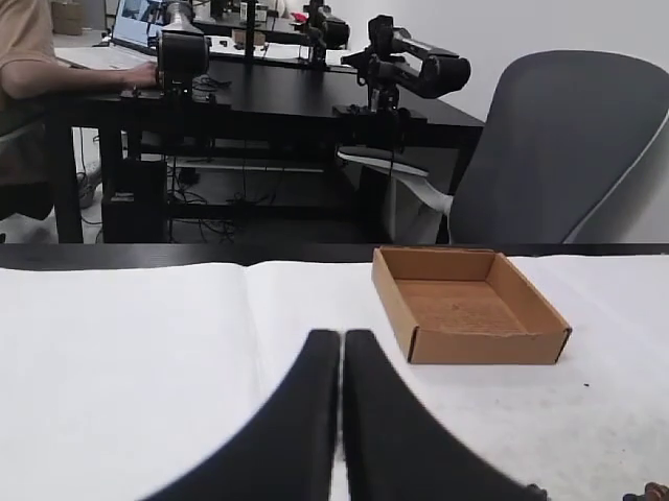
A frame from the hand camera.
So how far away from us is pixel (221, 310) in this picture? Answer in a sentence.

Along the camera's viewing axis, pixel (221, 310) is 498 mm out.

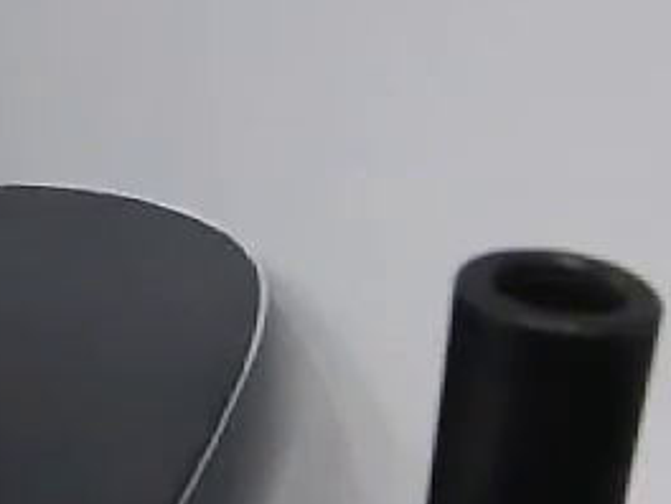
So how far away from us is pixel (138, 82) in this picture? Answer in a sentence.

Along the camera's viewing axis, pixel (138, 82) is 1159 mm out.

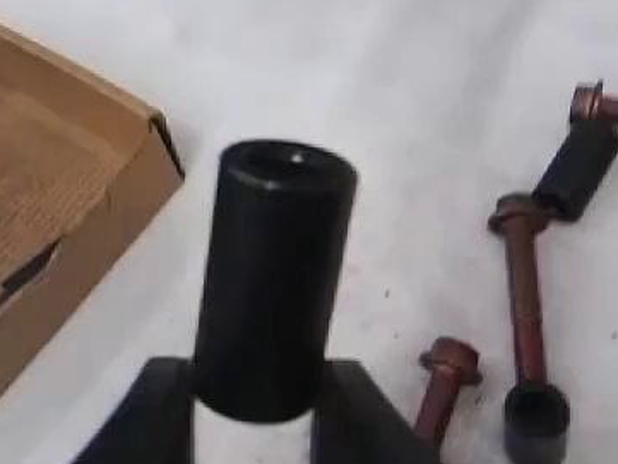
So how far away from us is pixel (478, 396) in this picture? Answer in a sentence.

Along the camera's viewing axis, pixel (478, 396) is 283 mm out.

